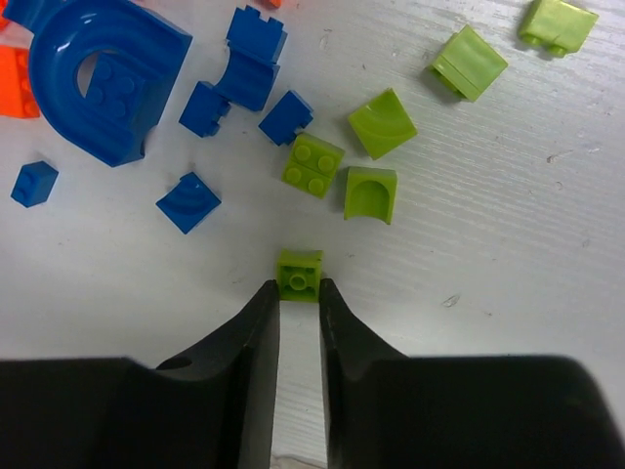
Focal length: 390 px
Would shifting the blue brick near x=35, y=181 to the left, in the camera's view, reduce its clearance from the lime green lego near x=383, y=126?

No.

If the blue brick near x=35, y=181 drifted to the right in the image, would it gain clearance from the lime green brick near x=298, y=268?

No.

A graduated filter darkens the photo progressively toward its top edge. Which of the lime green brick near x=298, y=268 or the blue brick near x=35, y=181 gets darkened more?

The blue brick.

If you swept your eyes down from the top edge of the picture, which of the blue brick near x=35, y=181 or the lime green brick near x=298, y=268 would you come to first?

The blue brick.

